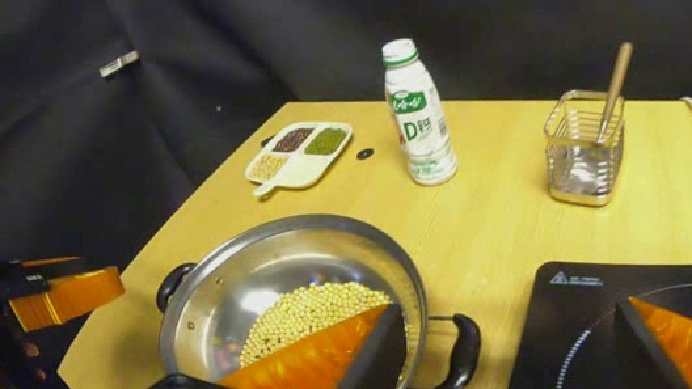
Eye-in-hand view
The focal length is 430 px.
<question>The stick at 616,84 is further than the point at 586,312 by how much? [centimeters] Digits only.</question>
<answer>10.2</answer>
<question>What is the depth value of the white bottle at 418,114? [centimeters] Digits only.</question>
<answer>47.2</answer>
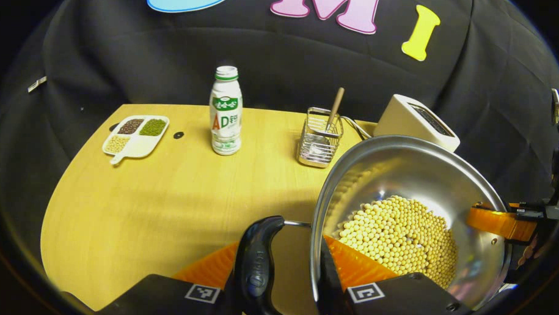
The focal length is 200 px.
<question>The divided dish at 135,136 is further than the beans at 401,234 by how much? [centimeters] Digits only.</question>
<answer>21.2</answer>
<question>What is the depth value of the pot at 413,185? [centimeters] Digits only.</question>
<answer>21.5</answer>
